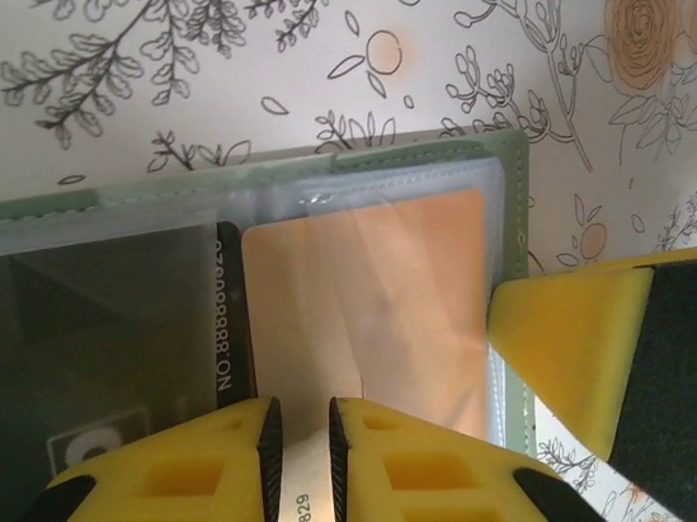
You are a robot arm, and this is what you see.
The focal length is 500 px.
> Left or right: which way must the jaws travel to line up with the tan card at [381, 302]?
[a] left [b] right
[b]
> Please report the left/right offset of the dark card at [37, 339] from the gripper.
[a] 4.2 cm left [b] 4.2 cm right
[a]
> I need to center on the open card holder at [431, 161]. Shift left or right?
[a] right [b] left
[a]
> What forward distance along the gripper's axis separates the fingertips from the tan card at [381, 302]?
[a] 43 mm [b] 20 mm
[b]
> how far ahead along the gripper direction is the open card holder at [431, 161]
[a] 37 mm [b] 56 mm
[a]
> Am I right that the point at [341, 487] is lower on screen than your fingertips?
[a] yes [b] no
[a]
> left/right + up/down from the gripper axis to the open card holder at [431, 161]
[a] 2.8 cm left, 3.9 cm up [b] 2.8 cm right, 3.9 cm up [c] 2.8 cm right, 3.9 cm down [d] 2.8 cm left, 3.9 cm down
[b]
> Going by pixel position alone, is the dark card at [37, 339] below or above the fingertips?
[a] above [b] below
[a]
